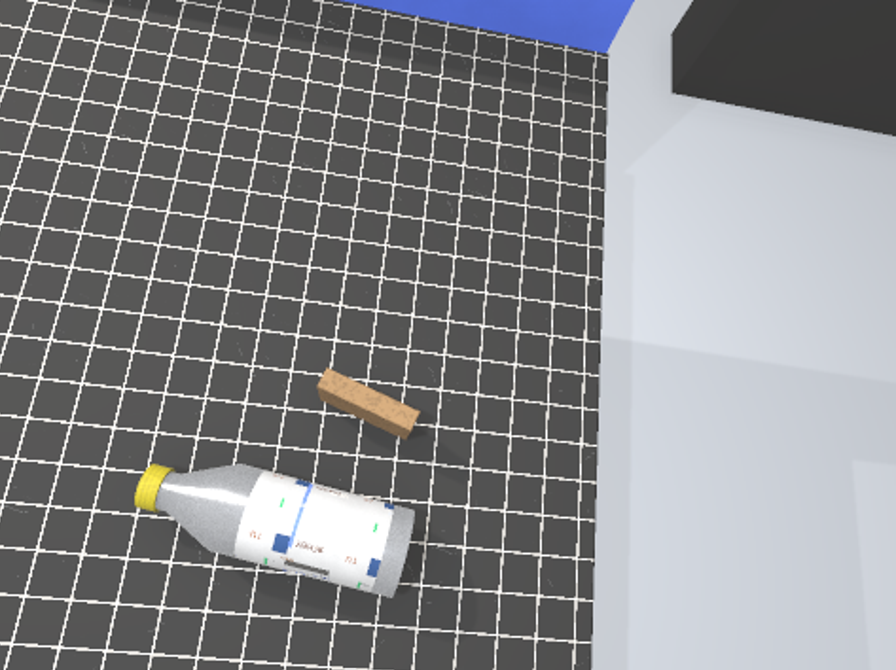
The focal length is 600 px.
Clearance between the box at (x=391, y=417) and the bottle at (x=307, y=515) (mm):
51 millimeters
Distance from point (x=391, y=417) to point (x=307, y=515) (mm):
87 millimeters
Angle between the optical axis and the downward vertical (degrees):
20 degrees
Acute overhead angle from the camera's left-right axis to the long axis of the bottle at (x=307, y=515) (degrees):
14 degrees
